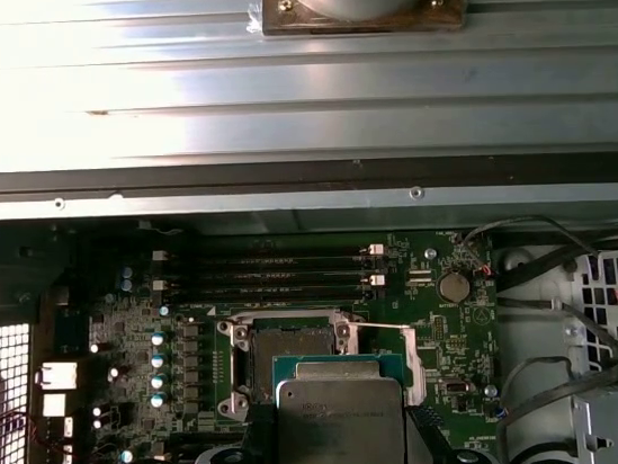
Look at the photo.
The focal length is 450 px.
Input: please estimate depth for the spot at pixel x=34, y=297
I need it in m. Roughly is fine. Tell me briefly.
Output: 0.27 meters, roughly.
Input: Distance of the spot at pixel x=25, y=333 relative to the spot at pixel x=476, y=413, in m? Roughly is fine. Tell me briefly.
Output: Somewhere around 0.30 meters.
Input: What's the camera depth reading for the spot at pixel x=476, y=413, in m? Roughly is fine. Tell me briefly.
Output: 0.30 meters, roughly.
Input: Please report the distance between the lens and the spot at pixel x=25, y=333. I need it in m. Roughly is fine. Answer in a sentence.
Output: It's about 0.28 meters away.
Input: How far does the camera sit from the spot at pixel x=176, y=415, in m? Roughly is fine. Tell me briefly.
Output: 0.30 meters, roughly.
